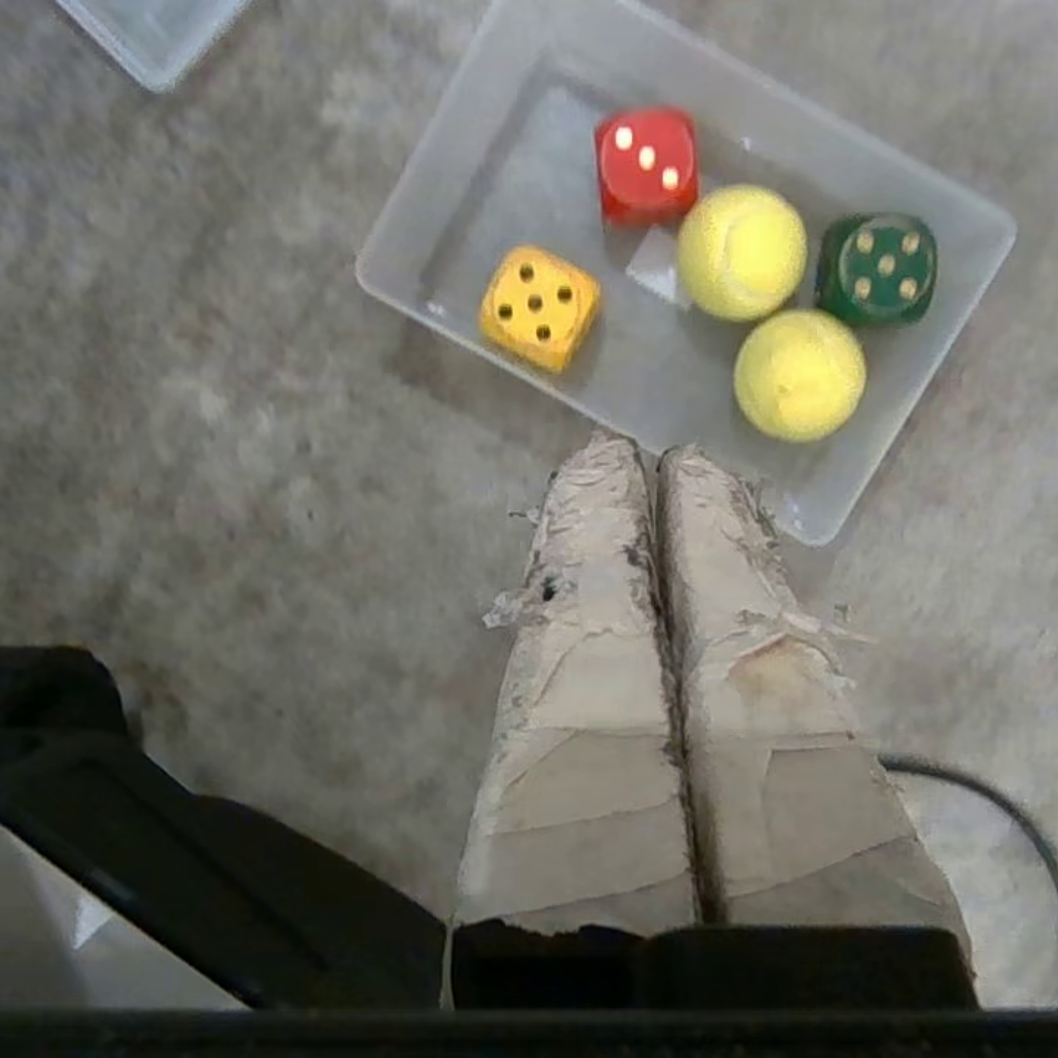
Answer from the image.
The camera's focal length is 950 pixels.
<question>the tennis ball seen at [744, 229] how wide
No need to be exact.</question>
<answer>about 62 millimeters</answer>
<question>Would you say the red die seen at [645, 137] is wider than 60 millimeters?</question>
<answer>no</answer>
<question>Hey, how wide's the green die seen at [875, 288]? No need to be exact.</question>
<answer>about 55 millimeters</answer>
